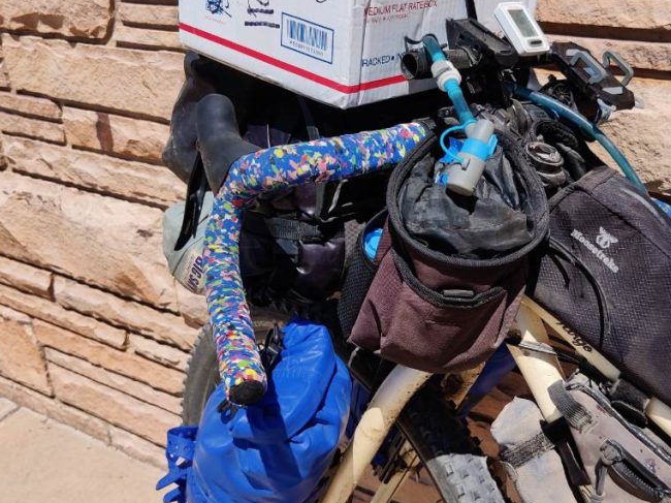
What's the z-distance of the cream colored frame tube near (358, 457) from the camera in inches? A rough figure will do. Digits only. 46
If I'm looking through this camera, how far away is the colorful confetti handlebar tape in inches? A rough figure will do. Digits only. 40
What is the real-world size of the gray handlebar bag near (446, 262) at its longest in inches? A rough figure will do. Digits only. 8
Measure the width of the gray handlebar bag near (446, 262) from the image. Measure in inches. A rough figure will do. Digits only. 5
How far apart, point to point, are the gray handlebar bag near (446, 262) and the blue dry bag near (260, 453) in inches? A rough figure will do. Digits only. 12
Need the closer of the gray handlebar bag near (446, 262) and the blue dry bag near (260, 453) to the camera. gray handlebar bag
dist the colorful confetti handlebar tape near (229, 227) to the cream colored frame tube near (358, 457) in inches? A rough figure will do. Digits only. 12
